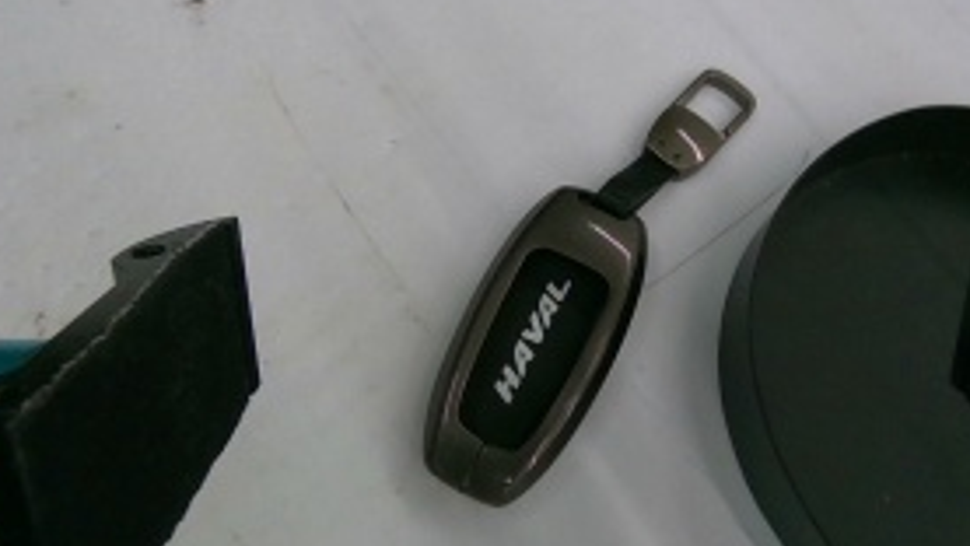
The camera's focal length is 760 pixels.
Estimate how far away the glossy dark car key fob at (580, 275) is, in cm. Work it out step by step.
True size ≈ 3.7 cm
Edge pixels: (513, 238), (632, 304)
Size in the image = √((632 − 513)² + (304 − 238)²) = 136 px
Distance from the camera = focal length × true size / size in the image = 760 × 3.7 / 136 = 20.7 cm
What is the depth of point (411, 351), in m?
0.21
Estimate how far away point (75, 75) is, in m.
0.24
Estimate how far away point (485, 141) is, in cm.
23.9
